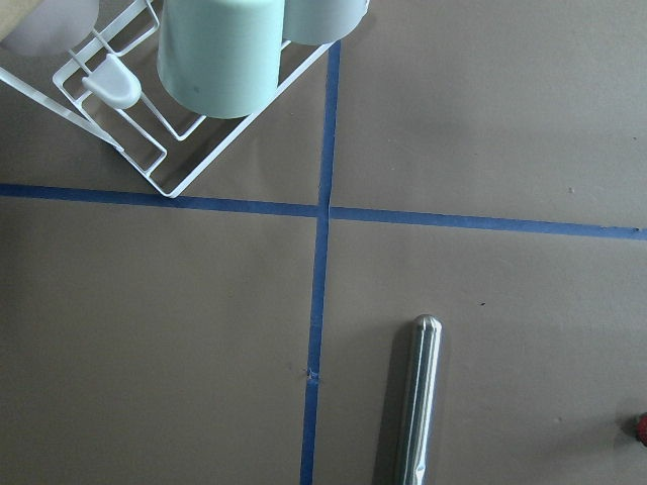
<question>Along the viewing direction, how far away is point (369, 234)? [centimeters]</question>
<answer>Roughly 38.2 centimeters from the viewpoint.</answer>
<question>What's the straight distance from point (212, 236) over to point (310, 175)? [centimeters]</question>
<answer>I'd say 9.3 centimeters.</answer>
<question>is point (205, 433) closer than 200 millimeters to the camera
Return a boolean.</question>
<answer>false</answer>
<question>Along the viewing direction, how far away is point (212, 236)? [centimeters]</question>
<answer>Point (212, 236) sits about 37.7 centimeters away.</answer>
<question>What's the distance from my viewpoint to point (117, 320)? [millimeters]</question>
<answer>Maybe 372 millimeters.</answer>
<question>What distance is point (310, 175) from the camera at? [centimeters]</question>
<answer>Looks like 38.1 centimeters.</answer>
